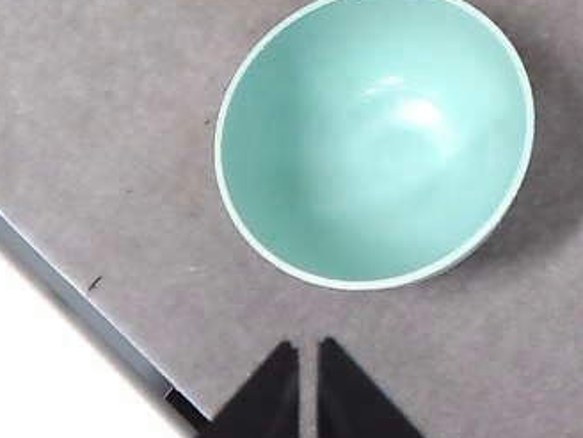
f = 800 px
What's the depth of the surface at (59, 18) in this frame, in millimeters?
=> about 429 millimeters
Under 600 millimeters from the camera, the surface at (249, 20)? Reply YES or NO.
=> YES
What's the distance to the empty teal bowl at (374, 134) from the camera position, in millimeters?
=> about 344 millimeters
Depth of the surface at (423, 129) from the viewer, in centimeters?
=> about 33.7 centimeters
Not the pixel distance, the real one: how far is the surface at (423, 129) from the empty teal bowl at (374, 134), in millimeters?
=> about 22 millimeters
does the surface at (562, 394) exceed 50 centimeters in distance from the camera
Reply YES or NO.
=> NO
